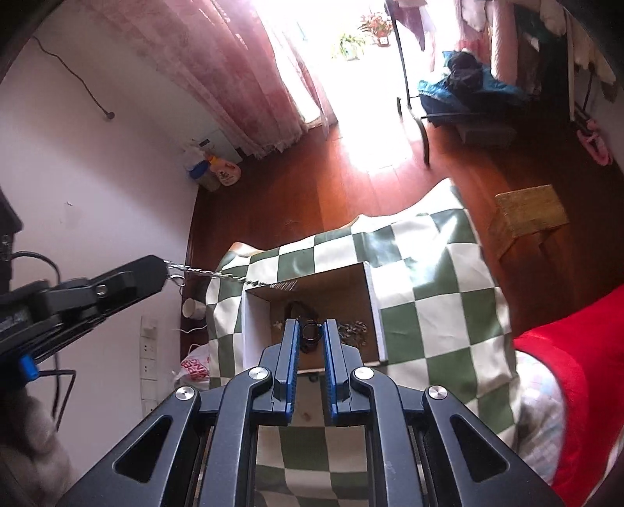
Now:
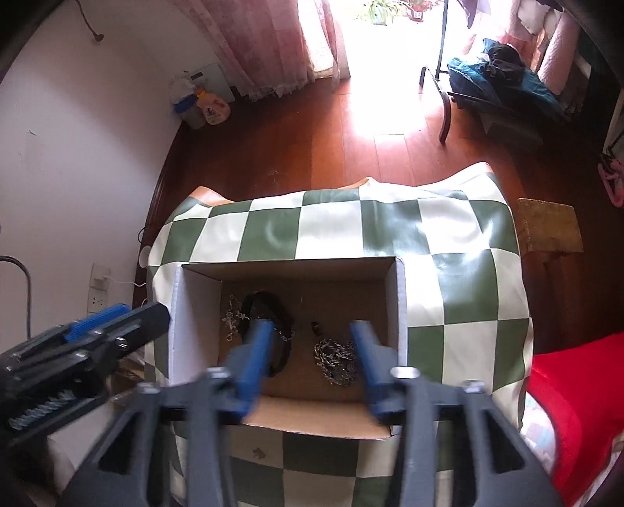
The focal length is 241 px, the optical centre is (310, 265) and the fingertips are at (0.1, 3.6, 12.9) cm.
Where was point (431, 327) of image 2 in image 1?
[405, 304]
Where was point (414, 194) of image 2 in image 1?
[389, 221]
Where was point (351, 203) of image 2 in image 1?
[346, 237]
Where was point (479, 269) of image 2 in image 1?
[439, 261]
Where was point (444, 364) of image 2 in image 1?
[421, 327]
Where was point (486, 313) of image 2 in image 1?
[448, 288]
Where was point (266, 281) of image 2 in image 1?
[298, 295]
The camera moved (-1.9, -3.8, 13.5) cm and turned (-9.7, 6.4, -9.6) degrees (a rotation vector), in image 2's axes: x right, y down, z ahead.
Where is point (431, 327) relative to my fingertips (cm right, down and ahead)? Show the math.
Same point in image 1: (405, 304)
Lens distortion: too large to triangulate
Depth ≈ 19.5 cm
Right of the camera ≈ 11.0 cm
Down from the camera ≈ 5.6 cm
Offset = (right, down, depth) - fingertips = (11.0, 5.6, 19.5) - (0.1, 3.6, 12.9) = (10.9, 2.0, 6.6) cm
Is that point where the fingertips would close? no
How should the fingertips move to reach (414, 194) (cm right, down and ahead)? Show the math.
Same point in image 1: (389, 221)
Lens distortion: too large to triangulate
Depth ≈ 27.7 cm
Right of the camera ≈ 13.3 cm
Down from the camera ≈ -8.9 cm
Offset = (right, down, depth) - fingertips = (13.3, -8.9, 27.7) - (0.1, 3.6, 12.9) = (13.2, -12.5, 14.8) cm
Is that point where the fingertips would close? no
